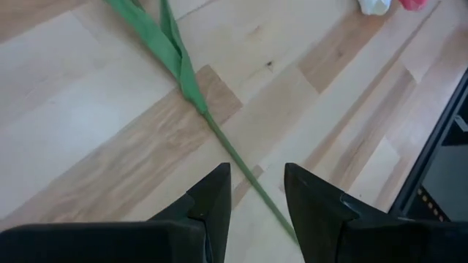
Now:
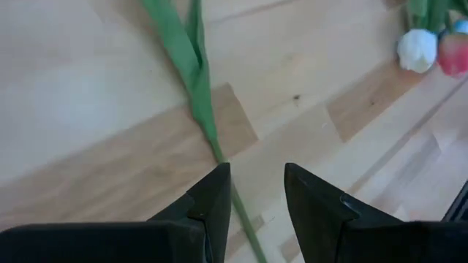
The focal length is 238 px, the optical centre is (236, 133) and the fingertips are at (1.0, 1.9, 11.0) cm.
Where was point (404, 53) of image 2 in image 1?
[363, 0]
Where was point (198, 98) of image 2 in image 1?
[186, 83]
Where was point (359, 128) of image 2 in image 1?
[332, 79]
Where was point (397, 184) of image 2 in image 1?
[378, 117]
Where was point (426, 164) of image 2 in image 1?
[404, 95]
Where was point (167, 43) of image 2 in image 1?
[150, 45]
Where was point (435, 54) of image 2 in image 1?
out of view
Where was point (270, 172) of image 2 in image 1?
[259, 130]
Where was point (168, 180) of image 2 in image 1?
[178, 150]
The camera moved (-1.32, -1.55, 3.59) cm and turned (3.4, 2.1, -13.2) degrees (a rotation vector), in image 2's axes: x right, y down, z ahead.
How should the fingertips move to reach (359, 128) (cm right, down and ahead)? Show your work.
Same point in image 1: (332, 79)
Lens distortion: small
With the camera's turn undone = (332, 79) rotated by (-3.4, -2.1, 13.2) degrees = (329, 116)
Disparity in x = 329 − 359 = -30 px
Pixels from centre = 329 − 236 = 93 px
Depth = (focal length × move right − pixels from centre × move ahead) / disparity = (238 × (-1.32) − 93 × 3.59) / (-30) = (-314.16 − 333.87) / (-30) = -648.03 / (-30) = 21.6 cm
Right of the camera = (x − centre x) × depth / focal length = (359 − 236) × 21.6 / 238 = 11.2 cm
Down from the camera = (y − centre y) × depth / focal length = (128 − 133) × 21.6 / 238 = -0.5 cm
Offset = (right, down, depth) − fingertips = (11.2, -0.5, 21.6) − (1.0, 1.9, 11.0) = (10.2, -2.4, 10.6) cm
Between the fingers? no
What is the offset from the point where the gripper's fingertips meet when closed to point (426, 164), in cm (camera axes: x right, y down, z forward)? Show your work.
Same point in image 1: (404, 95)
Lens distortion: small
With the camera's turn undone = (404, 95) rotated by (-3.4, -2.1, 13.2) degrees = (393, 147)
Disparity in x = 393 − 426 = -33 px
Pixels from centre = 393 − 236 = 157 px
Depth = (focal length × move right − pixels from centre × move ahead) / disparity = (238 × (-1.32) − 157 × 3.59) / (-33) = (-314.16 − 563.63) / (-33) = -877.79 / (-33) = 26.6 cm
Right of the camera ≈ 21.6 cm
Down from the camera ≈ 3.4 cm
Offset = (right, down, depth) − fingertips = (21.6, 3.4, 26.6) − (1.0, 1.9, 11.0) = (20.6, 1.5, 15.6) cm
Between the fingers? no
